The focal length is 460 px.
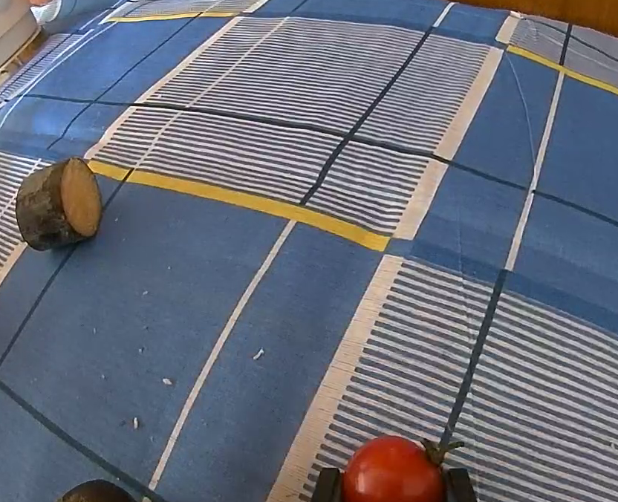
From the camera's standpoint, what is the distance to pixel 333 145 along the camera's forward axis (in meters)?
0.193

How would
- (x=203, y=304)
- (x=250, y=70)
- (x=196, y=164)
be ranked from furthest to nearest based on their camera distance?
1. (x=250, y=70)
2. (x=196, y=164)
3. (x=203, y=304)

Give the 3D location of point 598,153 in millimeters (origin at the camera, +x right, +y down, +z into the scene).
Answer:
(126, -52, 175)

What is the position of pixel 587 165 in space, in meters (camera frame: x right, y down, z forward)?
(0.116, -0.043, 0.170)

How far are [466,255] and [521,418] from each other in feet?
0.194

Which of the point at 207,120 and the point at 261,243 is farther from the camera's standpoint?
the point at 207,120

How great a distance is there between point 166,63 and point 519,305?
25.4 cm

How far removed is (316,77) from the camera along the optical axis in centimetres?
22.8

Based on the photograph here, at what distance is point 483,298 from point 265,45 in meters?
0.205

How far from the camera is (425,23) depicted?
251 mm

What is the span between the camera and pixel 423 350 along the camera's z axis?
5.24 inches

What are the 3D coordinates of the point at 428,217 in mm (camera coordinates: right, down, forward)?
(43, -13, 163)

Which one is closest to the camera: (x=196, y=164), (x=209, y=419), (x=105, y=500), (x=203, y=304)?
(x=105, y=500)

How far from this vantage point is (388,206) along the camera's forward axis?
0.169 m

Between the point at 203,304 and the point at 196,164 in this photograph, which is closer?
the point at 203,304

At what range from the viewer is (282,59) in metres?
0.246

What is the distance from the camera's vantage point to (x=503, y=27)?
0.241 meters

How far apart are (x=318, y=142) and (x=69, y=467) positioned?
0.159m

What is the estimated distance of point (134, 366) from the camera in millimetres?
147

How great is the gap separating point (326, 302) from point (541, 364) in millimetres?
72

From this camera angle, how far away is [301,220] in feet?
0.561

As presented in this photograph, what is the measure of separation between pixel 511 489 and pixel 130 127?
242 millimetres

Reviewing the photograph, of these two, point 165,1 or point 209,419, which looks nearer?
point 209,419
